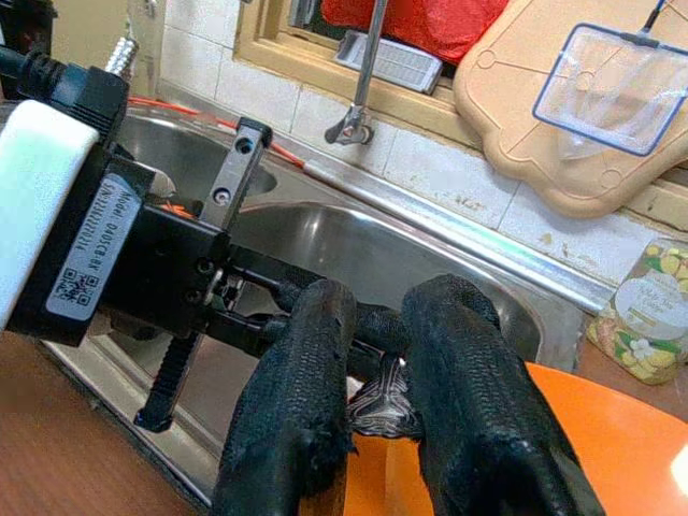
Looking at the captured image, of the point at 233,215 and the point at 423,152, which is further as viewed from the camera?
the point at 423,152

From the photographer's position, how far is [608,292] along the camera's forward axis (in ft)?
1.675

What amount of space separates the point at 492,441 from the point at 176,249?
10.8 cm

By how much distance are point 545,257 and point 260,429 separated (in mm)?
558

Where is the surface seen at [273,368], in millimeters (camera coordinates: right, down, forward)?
(-11, 18, 68)

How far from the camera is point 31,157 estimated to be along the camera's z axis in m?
0.084

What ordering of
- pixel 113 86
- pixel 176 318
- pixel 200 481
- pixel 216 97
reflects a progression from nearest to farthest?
pixel 113 86
pixel 176 318
pixel 200 481
pixel 216 97

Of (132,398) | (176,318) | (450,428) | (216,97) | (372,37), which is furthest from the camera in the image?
(216,97)

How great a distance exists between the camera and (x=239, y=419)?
0.210 feet

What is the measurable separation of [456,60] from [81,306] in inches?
24.03

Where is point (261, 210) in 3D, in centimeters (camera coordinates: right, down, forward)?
(-10.0, -5.4, 52.6)

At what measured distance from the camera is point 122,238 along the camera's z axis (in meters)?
0.100

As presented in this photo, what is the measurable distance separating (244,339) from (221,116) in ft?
2.304

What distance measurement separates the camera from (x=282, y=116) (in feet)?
2.405

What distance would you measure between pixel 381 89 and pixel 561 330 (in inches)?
16.33

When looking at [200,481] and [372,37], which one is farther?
[372,37]

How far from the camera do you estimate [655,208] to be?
1.594ft

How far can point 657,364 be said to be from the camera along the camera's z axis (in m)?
0.394

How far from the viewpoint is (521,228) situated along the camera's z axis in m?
0.564

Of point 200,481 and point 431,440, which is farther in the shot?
point 200,481

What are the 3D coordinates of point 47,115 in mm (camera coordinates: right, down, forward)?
(-59, -27, 85)

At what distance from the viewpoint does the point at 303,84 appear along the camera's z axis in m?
0.702
